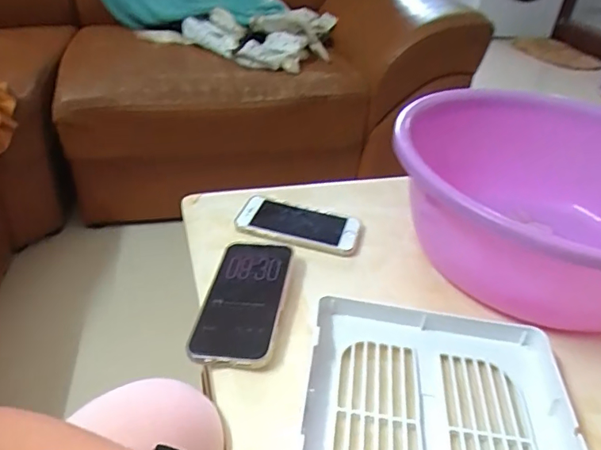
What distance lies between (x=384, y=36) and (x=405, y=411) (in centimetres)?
110.1

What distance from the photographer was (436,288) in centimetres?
52.0

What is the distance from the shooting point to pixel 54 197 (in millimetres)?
1140

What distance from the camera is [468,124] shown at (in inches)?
22.14

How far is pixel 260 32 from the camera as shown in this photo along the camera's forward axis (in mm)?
1223

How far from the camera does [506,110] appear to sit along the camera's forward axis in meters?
0.56

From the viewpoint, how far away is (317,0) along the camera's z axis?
1382 millimetres

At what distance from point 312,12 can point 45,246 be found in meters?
0.95

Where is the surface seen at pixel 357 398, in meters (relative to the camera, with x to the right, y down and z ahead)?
(0.044, 0.135, 0.384)

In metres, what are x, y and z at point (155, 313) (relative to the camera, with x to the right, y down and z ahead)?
(-0.379, 0.231, 1.292)

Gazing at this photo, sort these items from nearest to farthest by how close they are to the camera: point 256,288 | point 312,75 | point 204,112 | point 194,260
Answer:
point 256,288, point 194,260, point 204,112, point 312,75

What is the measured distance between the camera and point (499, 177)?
2.064 ft

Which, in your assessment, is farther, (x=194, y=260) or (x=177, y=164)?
(x=177, y=164)

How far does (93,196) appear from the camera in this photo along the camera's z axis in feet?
3.92

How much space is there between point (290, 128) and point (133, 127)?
353mm

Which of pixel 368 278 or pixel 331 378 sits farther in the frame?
pixel 368 278

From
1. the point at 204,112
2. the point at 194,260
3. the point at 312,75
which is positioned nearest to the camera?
the point at 194,260

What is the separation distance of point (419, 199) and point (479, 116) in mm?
122

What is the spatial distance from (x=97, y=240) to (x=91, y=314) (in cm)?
18.8

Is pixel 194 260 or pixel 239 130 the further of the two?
pixel 239 130

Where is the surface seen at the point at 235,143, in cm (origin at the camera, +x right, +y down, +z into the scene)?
(-15.2, -19.3, 116.4)

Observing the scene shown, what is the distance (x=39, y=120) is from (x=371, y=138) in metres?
0.75

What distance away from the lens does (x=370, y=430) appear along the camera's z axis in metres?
0.37
